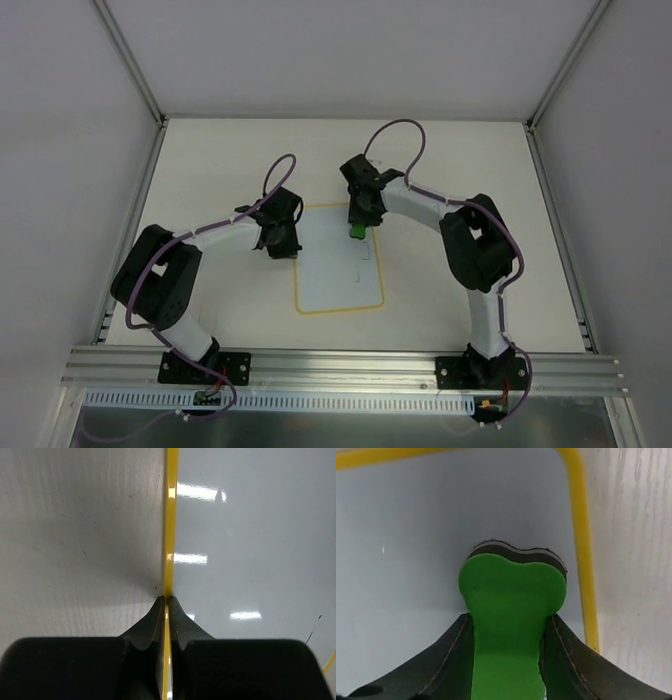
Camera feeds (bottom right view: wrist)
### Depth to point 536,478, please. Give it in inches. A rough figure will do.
5 inches.

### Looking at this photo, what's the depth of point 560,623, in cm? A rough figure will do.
13 centimeters.

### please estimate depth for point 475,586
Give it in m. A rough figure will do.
0.13 meters.

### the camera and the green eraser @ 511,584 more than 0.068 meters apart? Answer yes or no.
Yes.

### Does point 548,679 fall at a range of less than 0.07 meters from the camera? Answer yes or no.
No.

